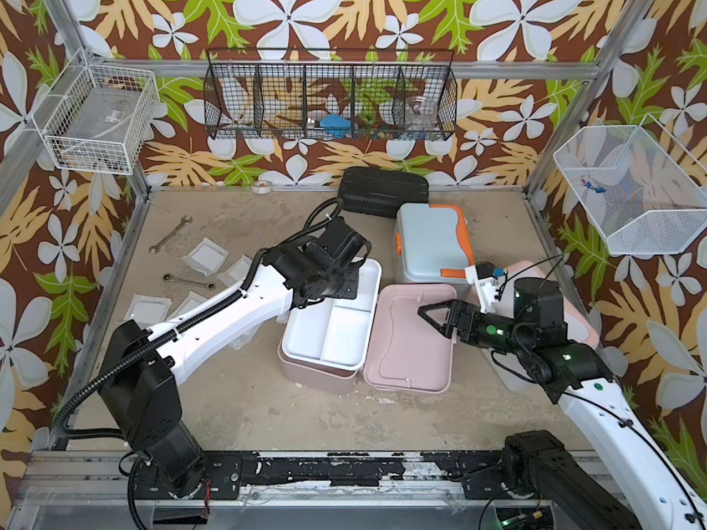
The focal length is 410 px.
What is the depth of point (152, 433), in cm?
45.1
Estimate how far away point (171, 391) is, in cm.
43.0
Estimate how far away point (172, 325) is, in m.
0.467
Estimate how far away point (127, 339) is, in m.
0.442
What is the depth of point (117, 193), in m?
1.137
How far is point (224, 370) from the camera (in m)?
0.894
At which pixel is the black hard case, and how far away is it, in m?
(381, 190), 1.121 m
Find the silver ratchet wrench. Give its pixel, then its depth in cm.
(168, 278), 103.1 cm
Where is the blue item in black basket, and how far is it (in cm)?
(337, 126), 96.4 cm
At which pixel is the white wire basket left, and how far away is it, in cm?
(95, 124), 86.6 cm
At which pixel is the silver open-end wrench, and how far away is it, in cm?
(184, 219), 115.6 cm
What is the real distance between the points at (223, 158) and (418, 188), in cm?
56.9
